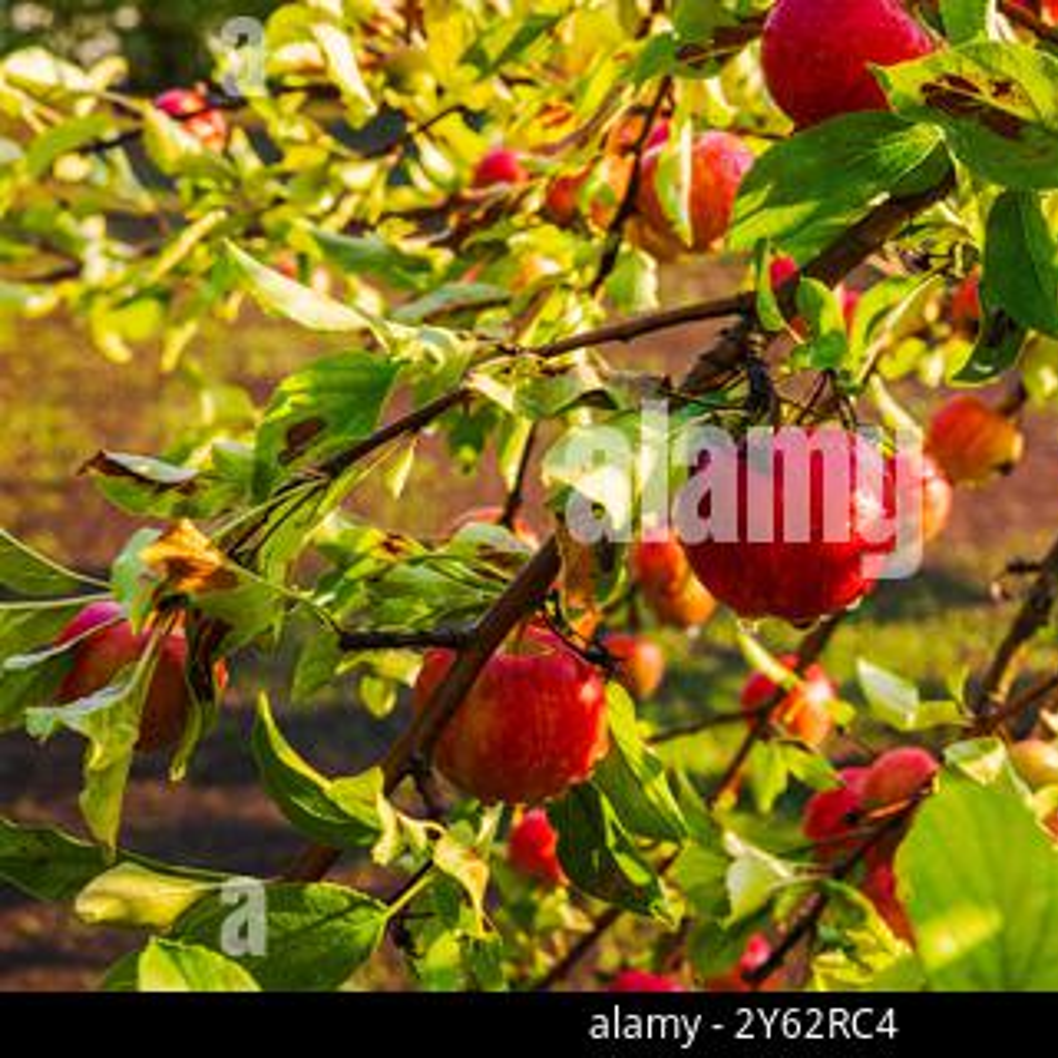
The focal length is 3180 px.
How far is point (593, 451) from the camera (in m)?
0.950
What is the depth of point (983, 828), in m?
0.761
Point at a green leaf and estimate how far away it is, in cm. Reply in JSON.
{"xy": [1013, 114], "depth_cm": 95.1}
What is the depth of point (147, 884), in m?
0.967
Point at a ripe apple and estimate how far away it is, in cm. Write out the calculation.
Position in the image: (791, 524)
Edge pixels: (689, 560), (894, 484)
Size in pixels = √((894 - 689)² + (560 - 484)²) = 219 px
True size ≈ 7.2 cm
Depth = focal length × true size / size in pixels = 3180 × 7.2 / 219 = 104.5 cm
